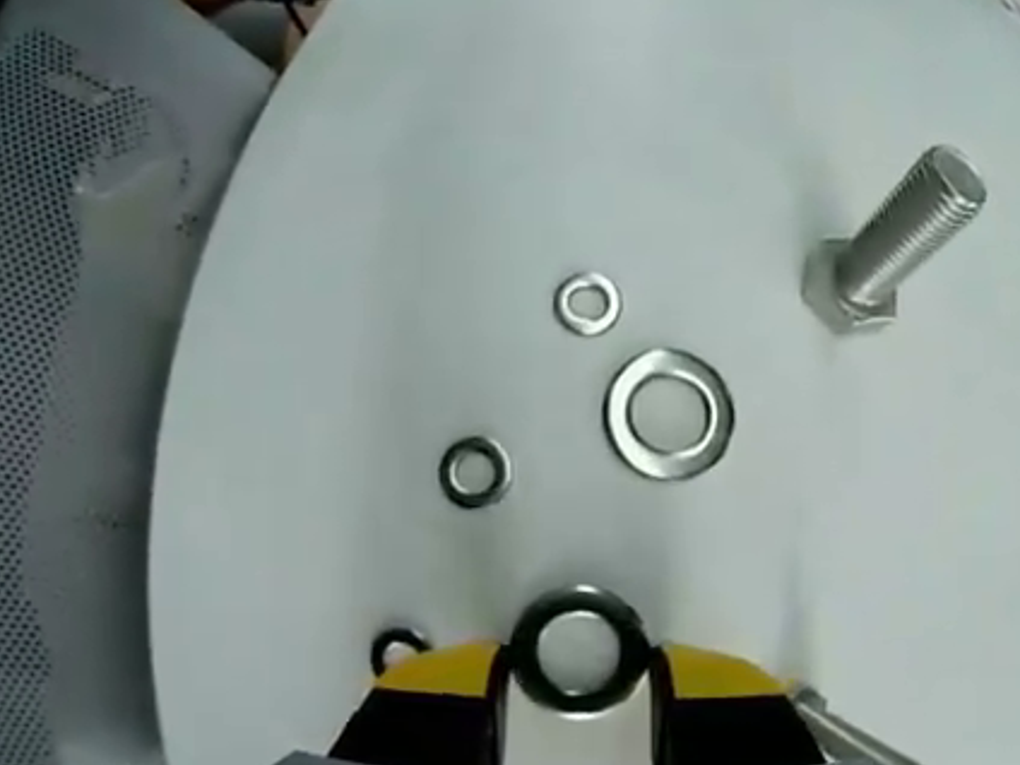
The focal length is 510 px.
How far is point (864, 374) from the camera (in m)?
0.135
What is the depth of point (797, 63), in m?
0.168
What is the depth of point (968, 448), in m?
0.128
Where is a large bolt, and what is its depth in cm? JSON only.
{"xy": [852, 280], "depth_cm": 12.2}
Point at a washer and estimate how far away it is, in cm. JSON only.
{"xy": [660, 364], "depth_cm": 13.6}
